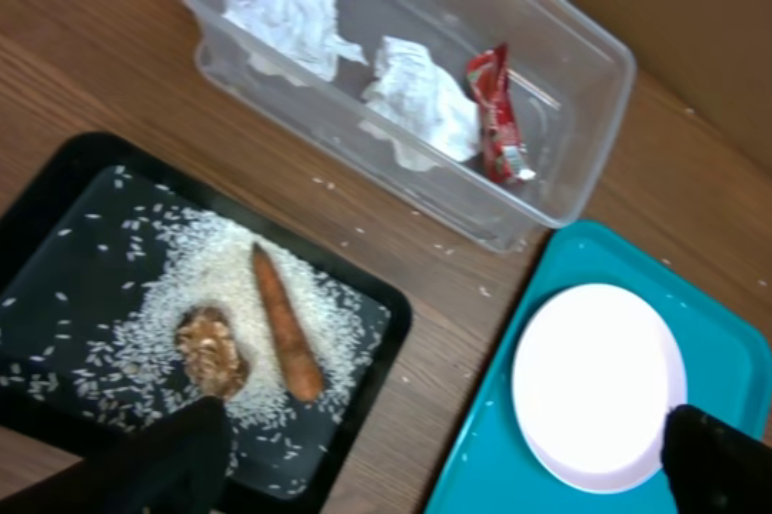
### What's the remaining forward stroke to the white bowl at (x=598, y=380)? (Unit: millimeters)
The white bowl at (x=598, y=380) is 275 mm ahead.

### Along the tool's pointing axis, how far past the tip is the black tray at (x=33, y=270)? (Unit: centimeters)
Close to 21.1 cm.

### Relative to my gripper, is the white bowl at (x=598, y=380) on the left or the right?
I'd say right.

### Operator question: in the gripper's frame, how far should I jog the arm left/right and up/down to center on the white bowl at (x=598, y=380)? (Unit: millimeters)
The in-plane displacement from the gripper axis to the white bowl at (x=598, y=380) amounts to 142 mm to the right and 227 mm down.

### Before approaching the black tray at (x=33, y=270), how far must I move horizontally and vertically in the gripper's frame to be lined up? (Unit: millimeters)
You'd move 288 mm to the left and 76 mm down.

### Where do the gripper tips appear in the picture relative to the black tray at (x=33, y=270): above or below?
The gripper tips appear below the black tray at (x=33, y=270) in the picture.

